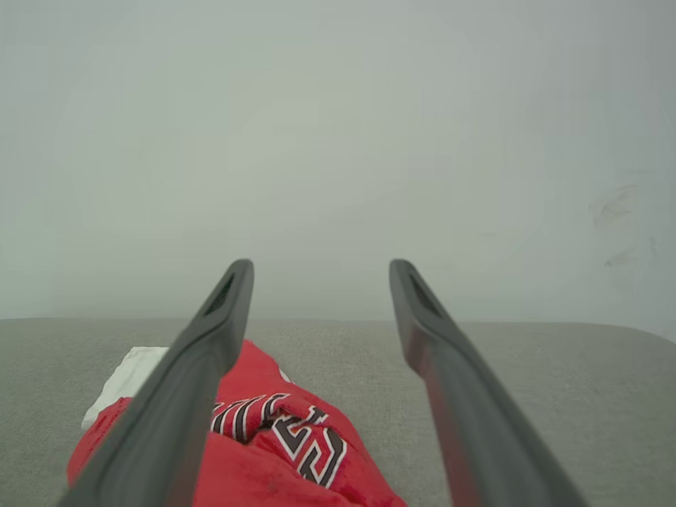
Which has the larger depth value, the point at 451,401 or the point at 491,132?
the point at 491,132
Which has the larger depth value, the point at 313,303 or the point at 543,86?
the point at 313,303
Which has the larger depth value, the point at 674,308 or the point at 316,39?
the point at 674,308
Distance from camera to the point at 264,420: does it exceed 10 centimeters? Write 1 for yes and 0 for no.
1
